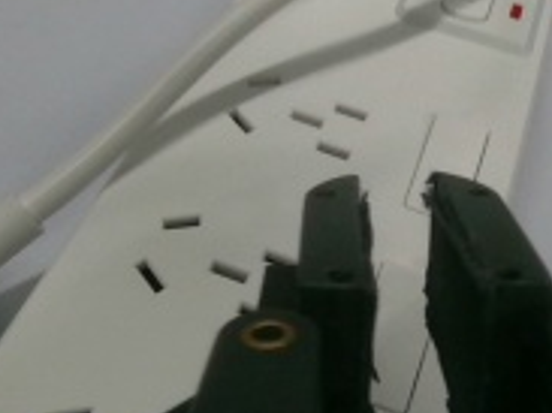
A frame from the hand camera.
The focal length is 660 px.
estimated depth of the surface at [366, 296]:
0.077 meters
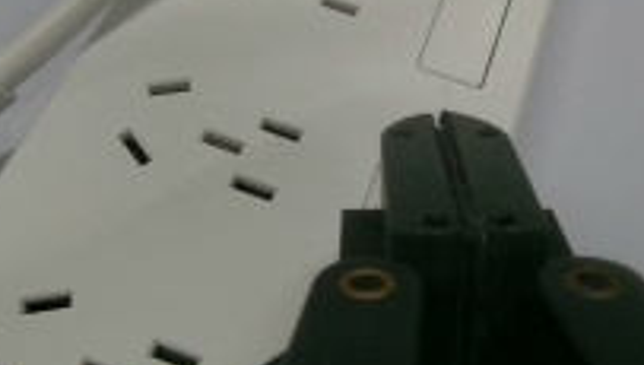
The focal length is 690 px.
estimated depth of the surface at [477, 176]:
0.088 meters
